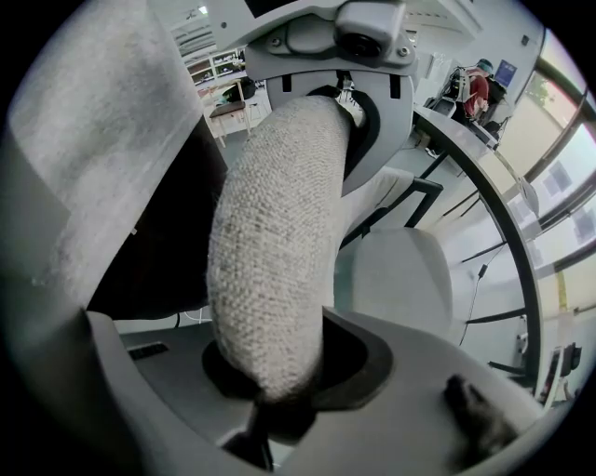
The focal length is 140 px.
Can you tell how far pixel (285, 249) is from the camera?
70 mm
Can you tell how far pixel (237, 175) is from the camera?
72 mm
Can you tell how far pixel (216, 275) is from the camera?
69 mm
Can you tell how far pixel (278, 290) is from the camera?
68 mm
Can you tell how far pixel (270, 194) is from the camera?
70 mm
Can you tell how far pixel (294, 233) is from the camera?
73 mm
